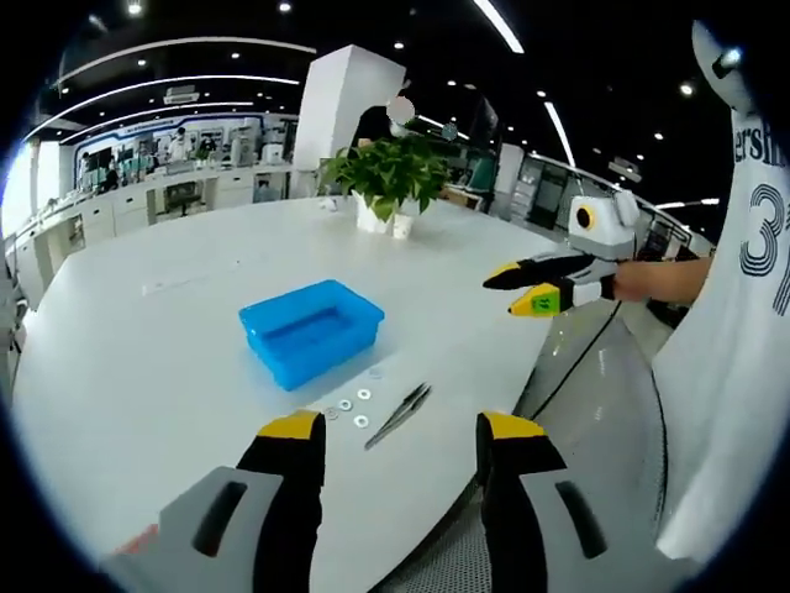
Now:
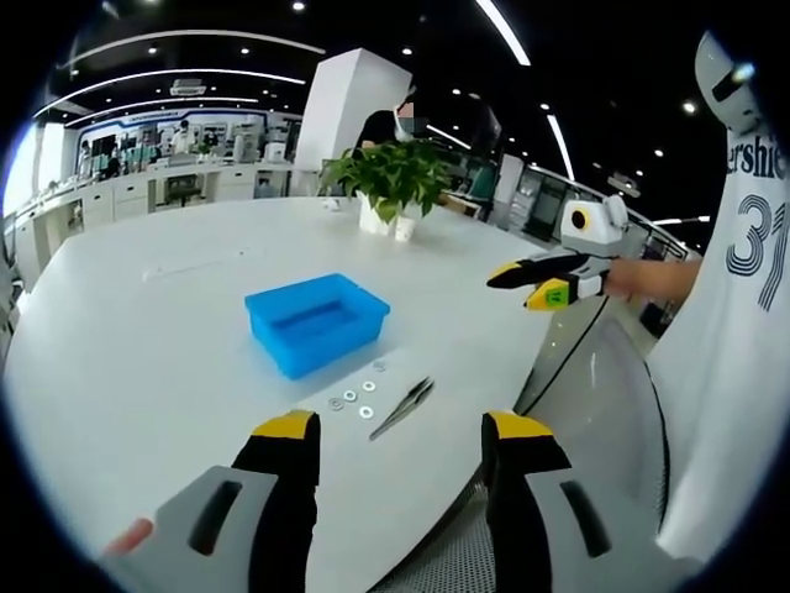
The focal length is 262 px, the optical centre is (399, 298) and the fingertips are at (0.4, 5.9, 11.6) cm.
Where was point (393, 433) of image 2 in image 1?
[389, 441]
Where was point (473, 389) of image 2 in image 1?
[469, 395]
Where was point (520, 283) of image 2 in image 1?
[517, 285]
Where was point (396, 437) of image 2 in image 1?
[392, 446]
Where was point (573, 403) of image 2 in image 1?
[583, 399]
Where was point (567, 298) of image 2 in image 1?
[558, 305]
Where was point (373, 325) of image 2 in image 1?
[369, 331]
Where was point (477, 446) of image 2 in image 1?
[472, 450]
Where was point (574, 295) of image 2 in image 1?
[568, 302]
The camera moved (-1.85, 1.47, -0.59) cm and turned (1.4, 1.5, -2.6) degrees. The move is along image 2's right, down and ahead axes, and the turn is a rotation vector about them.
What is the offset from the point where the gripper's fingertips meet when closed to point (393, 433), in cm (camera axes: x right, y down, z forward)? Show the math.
Same point in image 1: (389, 441)
Lens distortion: too large to triangulate
Estimated depth: about 24.6 cm
Right of the camera: about -0.6 cm
Down from the camera: about 14.0 cm
Offset = (right, down, depth) - fingertips = (-0.6, 14.0, 24.6) - (0.4, 5.9, 11.6) = (-1.0, 8.1, 13.0) cm
Would closing now pinch that exact spot? no
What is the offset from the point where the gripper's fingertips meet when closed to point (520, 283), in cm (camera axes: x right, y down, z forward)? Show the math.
Same point in image 1: (517, 285)
Lens distortion: too large to triangulate
Estimated depth: about 27.6 cm
Right of the camera: about 13.8 cm
Down from the camera: about -1.7 cm
Offset = (right, down, depth) - fingertips = (13.8, -1.7, 27.6) - (0.4, 5.9, 11.6) = (13.4, -7.6, 16.0) cm
Would closing now pinch that exact spot? no
